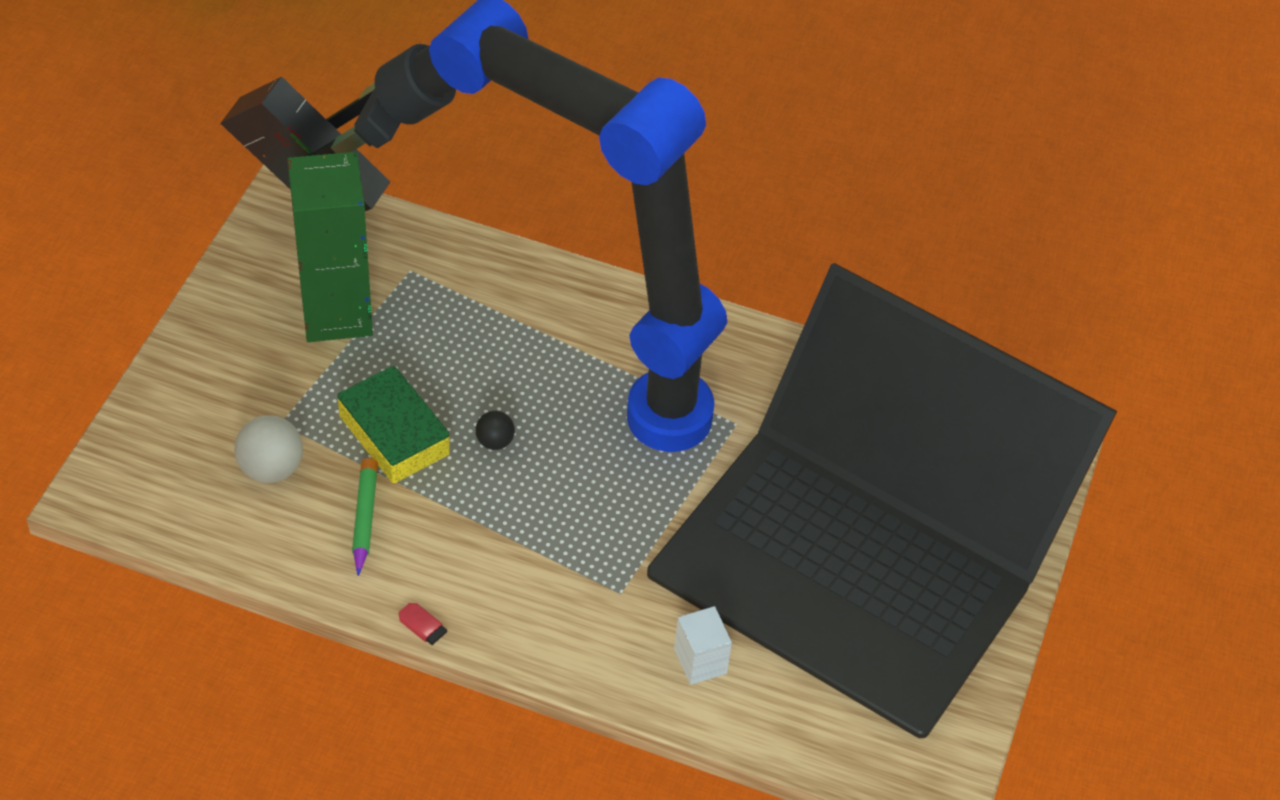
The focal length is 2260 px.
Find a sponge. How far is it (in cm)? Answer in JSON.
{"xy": [393, 424], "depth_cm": 224.3}
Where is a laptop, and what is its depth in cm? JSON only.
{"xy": [888, 502], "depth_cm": 224.4}
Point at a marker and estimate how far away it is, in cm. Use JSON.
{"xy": [364, 512], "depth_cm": 220.0}
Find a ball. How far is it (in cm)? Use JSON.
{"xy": [495, 430], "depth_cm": 224.6}
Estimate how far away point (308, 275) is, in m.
2.266
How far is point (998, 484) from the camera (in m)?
2.190
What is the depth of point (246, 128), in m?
2.356
